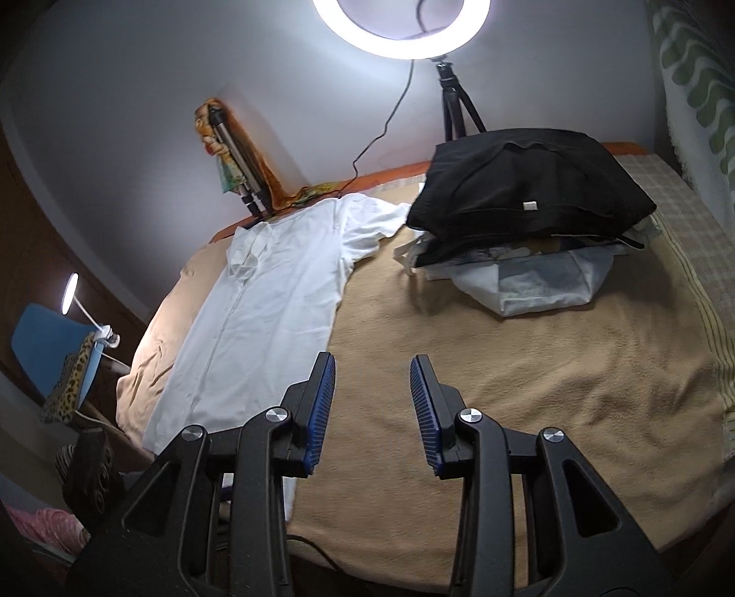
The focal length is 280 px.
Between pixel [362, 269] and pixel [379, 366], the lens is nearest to pixel [379, 366].
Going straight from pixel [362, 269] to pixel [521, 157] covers two hundred fifty-eight millimetres.
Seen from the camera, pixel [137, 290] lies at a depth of one thousand three hundred thirty-two millimetres.
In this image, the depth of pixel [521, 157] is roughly two hundred sixty-four millimetres.
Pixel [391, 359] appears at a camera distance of two hundred eighty-eight millimetres.
